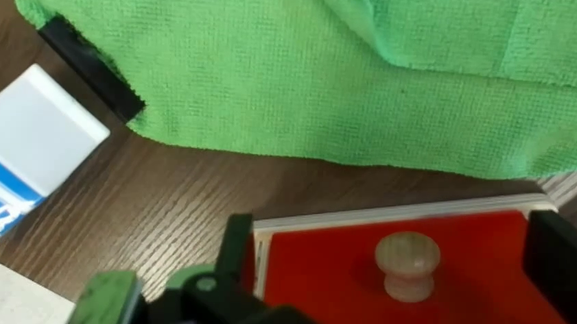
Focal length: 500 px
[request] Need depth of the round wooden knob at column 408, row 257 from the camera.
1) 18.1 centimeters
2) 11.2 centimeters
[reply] 1) 18.1 centimeters
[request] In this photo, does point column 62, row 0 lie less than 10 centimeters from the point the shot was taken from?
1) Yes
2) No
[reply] 2) No
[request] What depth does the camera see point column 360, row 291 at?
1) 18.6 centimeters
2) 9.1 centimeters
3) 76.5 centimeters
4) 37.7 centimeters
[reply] 1) 18.6 centimeters
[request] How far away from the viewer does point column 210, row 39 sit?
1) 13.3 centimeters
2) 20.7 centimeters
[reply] 2) 20.7 centimeters
